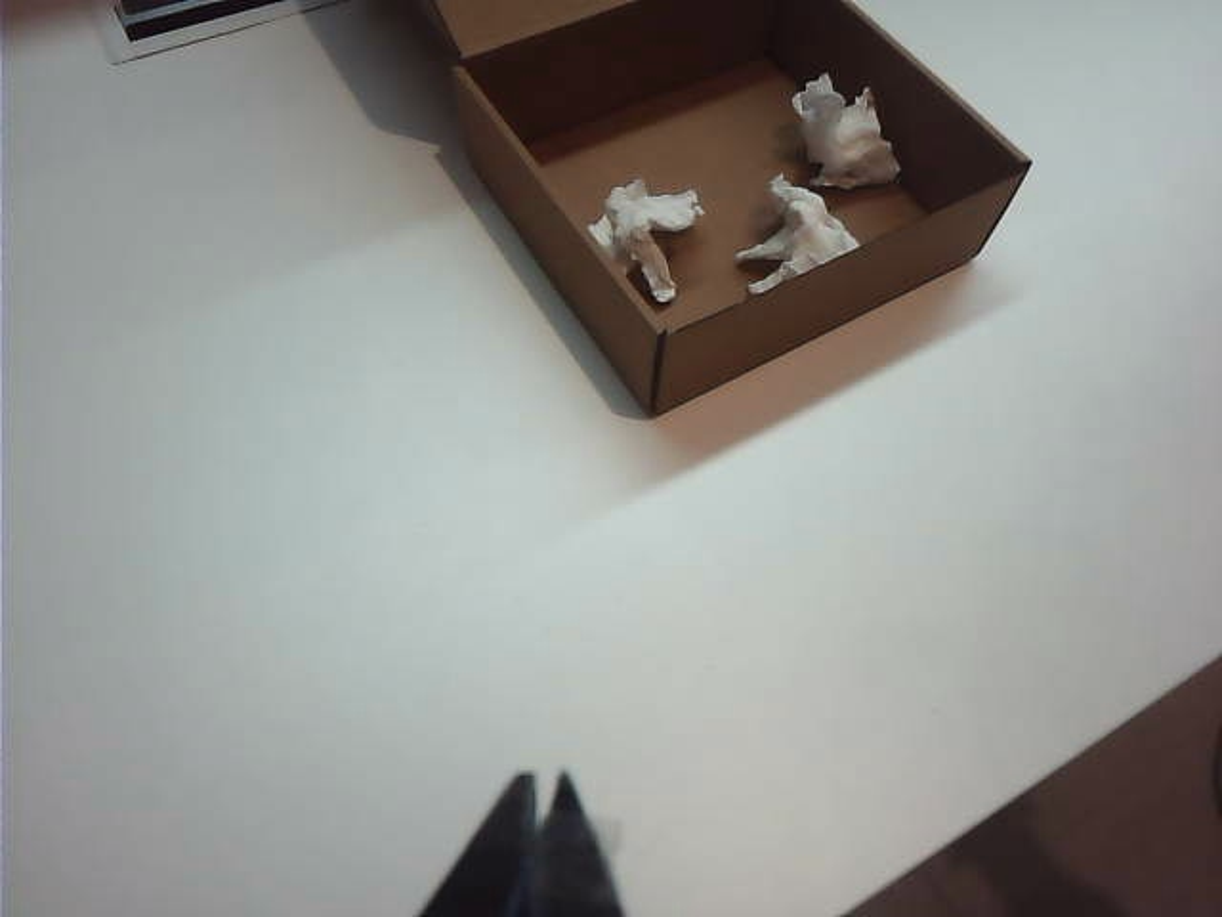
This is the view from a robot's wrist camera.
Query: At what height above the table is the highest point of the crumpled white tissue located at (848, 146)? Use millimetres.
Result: 42 mm
